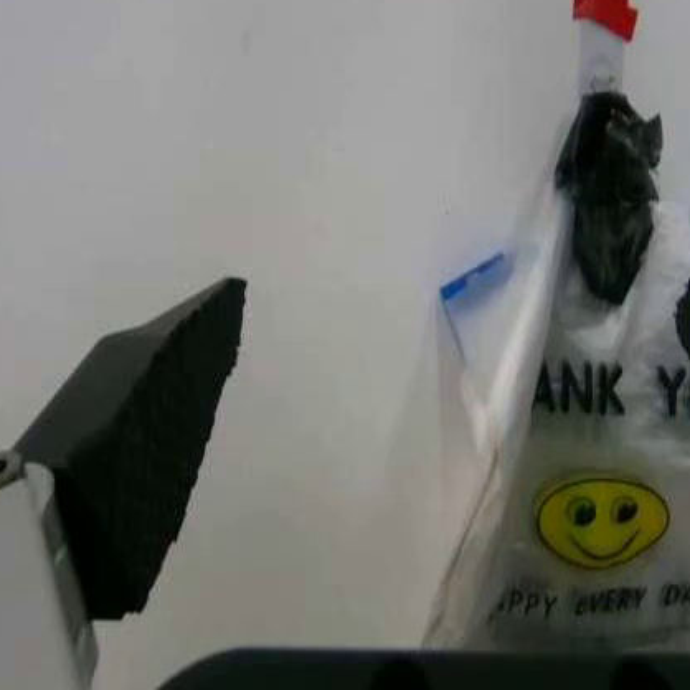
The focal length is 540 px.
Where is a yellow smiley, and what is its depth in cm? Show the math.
Location: (596, 524)
Endpoints: (537, 522), (667, 522)
Span in pixels = 667 - 537 = 130 px
Actual span ≈ 11.1 cm
Distance from the camera = focal length · actual span / span in pixels = 540 · 11.1 / 130 = 46.1 cm
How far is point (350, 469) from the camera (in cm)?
54.5
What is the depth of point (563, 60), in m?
0.52
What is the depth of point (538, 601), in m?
0.45
